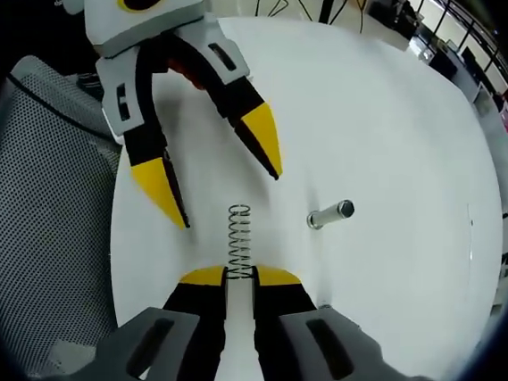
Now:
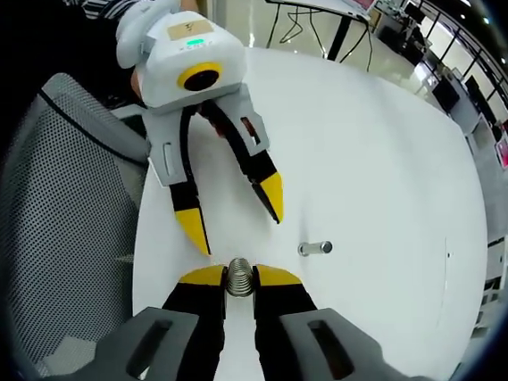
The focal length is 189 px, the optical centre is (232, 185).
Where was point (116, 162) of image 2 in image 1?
[88, 140]
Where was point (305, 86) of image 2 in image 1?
[295, 45]
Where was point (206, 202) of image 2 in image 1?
[188, 170]
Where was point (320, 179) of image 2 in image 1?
[325, 135]
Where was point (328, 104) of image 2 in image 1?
[323, 61]
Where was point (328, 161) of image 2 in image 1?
[331, 116]
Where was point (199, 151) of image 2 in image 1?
[179, 116]
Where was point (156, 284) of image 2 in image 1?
[137, 275]
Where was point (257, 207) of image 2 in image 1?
[251, 171]
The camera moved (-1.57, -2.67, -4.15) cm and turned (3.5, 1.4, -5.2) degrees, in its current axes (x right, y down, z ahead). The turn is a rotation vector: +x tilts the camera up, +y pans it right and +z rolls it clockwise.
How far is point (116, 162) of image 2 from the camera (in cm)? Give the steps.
Match in image 1: (88, 140)
Lens distortion: too large to triangulate
Depth by eye: about 20.1 cm
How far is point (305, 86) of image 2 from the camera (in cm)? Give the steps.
Match in image 1: (295, 45)
Lens distortion: too large to triangulate
Depth by eye: about 30.4 cm
